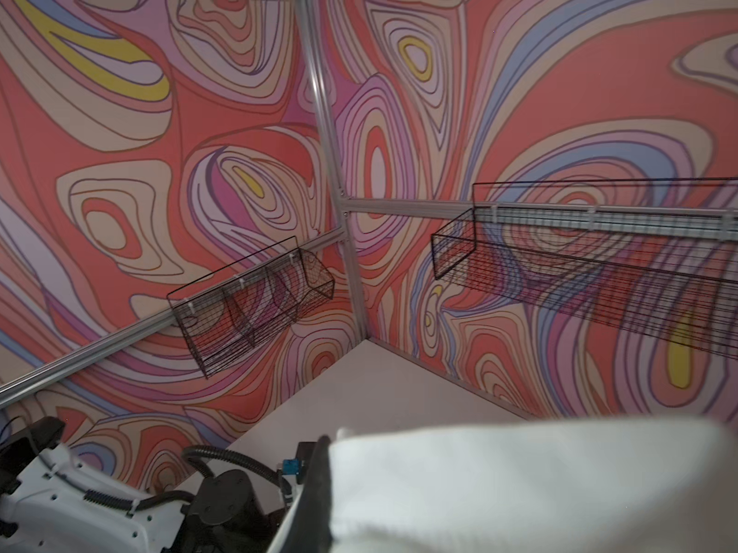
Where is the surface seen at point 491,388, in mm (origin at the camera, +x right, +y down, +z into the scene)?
(312, 274, 850)

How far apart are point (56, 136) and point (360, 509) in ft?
2.464

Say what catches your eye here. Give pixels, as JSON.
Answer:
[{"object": "cloth", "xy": [530, 478]}]

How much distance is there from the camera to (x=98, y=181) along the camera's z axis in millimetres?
540

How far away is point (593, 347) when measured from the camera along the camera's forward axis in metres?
0.648

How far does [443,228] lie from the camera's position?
2.551 ft

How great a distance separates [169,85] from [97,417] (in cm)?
68.2

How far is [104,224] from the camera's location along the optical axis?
0.558m

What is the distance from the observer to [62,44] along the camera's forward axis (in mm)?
474

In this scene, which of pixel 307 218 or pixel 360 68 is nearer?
pixel 360 68

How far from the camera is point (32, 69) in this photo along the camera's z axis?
0.453 metres

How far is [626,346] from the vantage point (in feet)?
2.005

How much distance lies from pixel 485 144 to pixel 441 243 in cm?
23.3

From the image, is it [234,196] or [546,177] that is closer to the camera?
[546,177]

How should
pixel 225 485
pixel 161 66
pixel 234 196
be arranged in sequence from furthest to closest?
pixel 234 196
pixel 161 66
pixel 225 485

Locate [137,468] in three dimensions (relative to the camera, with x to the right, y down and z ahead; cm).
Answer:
(-55.2, 43.2, 67.6)

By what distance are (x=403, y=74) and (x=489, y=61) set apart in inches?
7.37

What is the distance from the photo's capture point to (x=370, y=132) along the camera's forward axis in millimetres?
816
